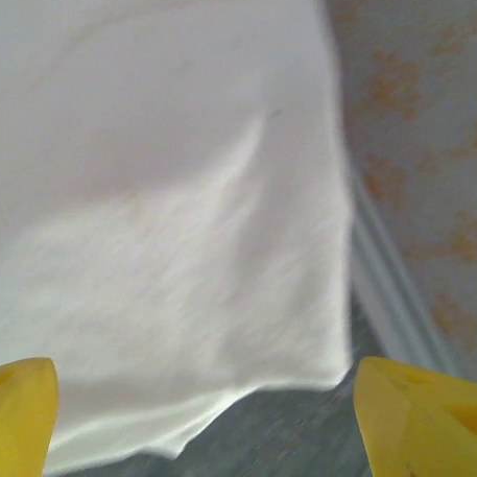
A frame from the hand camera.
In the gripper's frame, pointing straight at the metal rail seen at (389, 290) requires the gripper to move down.
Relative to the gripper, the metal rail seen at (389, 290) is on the right.
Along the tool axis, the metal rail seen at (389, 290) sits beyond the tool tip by 21.8 cm.
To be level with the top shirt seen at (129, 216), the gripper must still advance 11.2 cm.
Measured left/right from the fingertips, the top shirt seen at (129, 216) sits 3.7 cm left.
